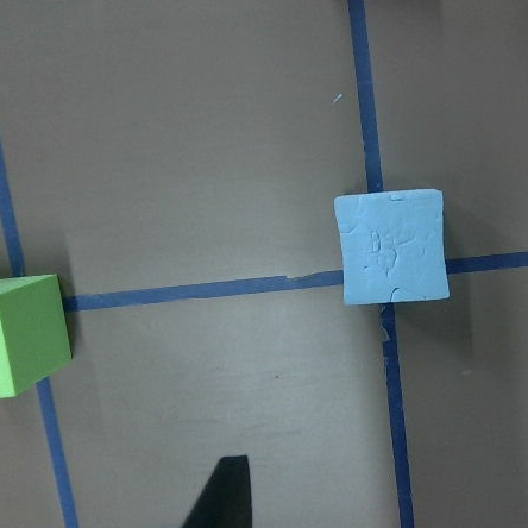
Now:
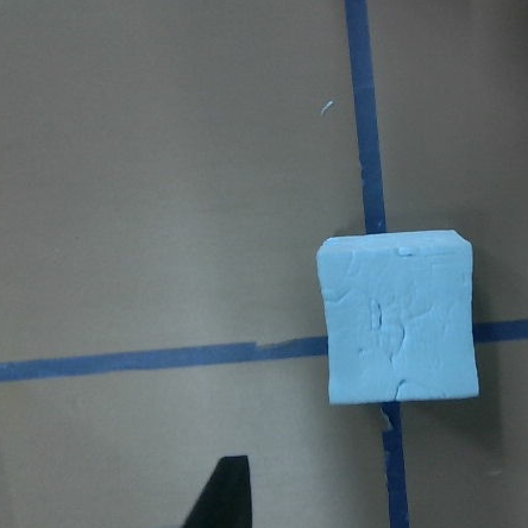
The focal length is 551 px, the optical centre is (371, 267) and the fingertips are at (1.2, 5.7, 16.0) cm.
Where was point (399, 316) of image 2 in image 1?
[392, 242]
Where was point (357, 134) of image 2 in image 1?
[360, 119]
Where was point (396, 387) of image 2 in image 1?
[391, 292]
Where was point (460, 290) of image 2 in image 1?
[435, 224]
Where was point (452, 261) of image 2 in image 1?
[429, 203]
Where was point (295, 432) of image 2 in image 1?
[316, 343]
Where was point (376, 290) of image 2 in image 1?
[376, 225]
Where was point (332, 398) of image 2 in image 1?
[346, 302]
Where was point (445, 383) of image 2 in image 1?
[425, 289]
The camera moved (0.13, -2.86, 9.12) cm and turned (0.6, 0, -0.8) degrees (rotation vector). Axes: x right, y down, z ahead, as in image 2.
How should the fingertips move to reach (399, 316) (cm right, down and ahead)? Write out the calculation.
Same point in image 1: (392, 242)
Lens distortion: small
Corrected for the turn = (392, 242) rotated by (-0.6, 0, 0.8) degrees = (392, 248)
Disparity in y = 248 − 316 = -68 px
Pixels from centre = 248 − 267 = -19 px
Depth = (focal length × move down − pixels from centre × move ahead) / disparity = (551 × (-2.86) − (-19) × 9.12) / (-68) = (-1575.86 − (-173.28)) / (-68) = -1402.58 / (-68) = 20.6 cm
Right of the camera = (x − centre x) × depth / focal length = (399 − 371) × 20.6 / 551 = 1.0 cm
Down from the camera = (y − centre y) × depth / focal length = (316 − 267) × 20.6 / 551 = 1.8 cm
Offset = (right, down, depth) − fingertips = (1.0, 1.8, 20.6) − (1.2, 5.7, 16.0) = (-0.2, -3.9, 4.6) cm
Between the fingers? no
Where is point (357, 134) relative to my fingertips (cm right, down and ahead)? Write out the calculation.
Same point in image 1: (360, 119)
Lens distortion: small, but the point shifts too little to triangulate reliably
Estimated depth ≈ 25.7 cm
Right of the camera = (x − centre x) × depth / focal length = (357 − 371) × 25.7 / 551 = -0.7 cm
Down from the camera = (y − centre y) × depth / focal length = (134 − 267) × 25.7 / 551 = -6.2 cm
Offset = (right, down, depth) − fingertips = (-0.7, -6.2, 25.7) − (1.2, 5.7, 16.0) = (-1.9, -11.9, 9.7) cm
Between the fingers? no
